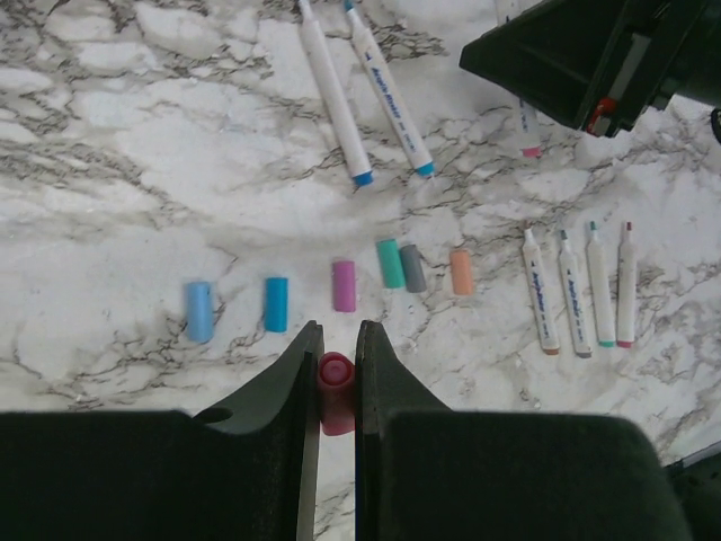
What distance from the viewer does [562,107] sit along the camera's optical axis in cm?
22.9

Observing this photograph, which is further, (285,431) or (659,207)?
(659,207)

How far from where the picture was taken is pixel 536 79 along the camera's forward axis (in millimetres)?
234

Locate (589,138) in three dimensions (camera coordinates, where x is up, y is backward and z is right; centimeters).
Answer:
(11.4, -36.1, 18.6)

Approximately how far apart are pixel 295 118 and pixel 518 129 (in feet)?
0.533

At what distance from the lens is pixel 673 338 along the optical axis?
44.3 cm

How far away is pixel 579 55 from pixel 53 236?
266 mm

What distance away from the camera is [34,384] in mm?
207

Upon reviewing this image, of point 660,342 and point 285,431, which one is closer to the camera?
point 285,431

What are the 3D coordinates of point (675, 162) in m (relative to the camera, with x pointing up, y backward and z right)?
(0.108, -0.417, 0.297)

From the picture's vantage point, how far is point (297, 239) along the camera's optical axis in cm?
25.8

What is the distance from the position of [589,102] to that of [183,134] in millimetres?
203

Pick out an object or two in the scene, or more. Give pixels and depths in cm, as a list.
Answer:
- pink pen cap (336, 390): 11.7 cm

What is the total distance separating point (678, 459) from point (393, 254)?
431mm

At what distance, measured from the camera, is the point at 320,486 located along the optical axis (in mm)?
280

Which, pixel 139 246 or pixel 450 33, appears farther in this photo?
pixel 450 33

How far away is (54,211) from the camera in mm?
204

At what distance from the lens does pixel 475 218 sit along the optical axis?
0.315 meters
